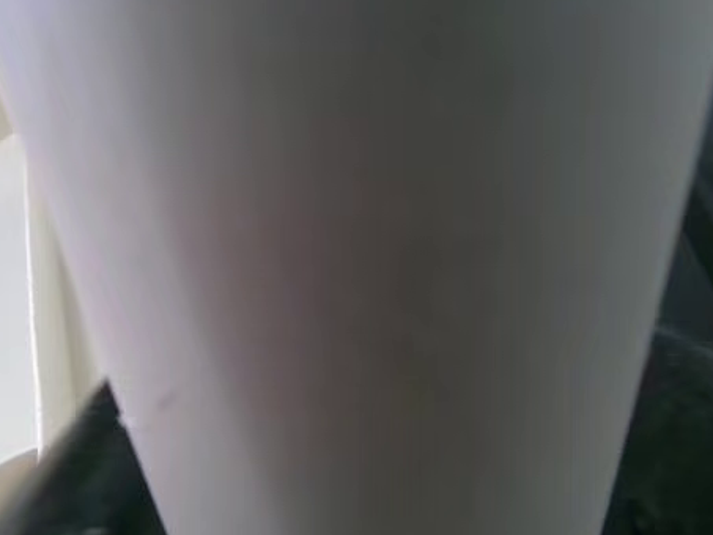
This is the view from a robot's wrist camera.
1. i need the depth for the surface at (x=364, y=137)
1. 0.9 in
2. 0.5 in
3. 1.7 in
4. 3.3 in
3.
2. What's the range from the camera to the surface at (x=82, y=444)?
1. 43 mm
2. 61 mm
2.
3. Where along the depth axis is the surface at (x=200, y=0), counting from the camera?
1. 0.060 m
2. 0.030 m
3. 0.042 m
3.
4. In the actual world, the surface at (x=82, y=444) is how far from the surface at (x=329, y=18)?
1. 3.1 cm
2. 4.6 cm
2.
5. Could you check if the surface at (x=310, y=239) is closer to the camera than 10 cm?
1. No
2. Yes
2.
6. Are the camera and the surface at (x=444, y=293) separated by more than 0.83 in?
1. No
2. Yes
2.
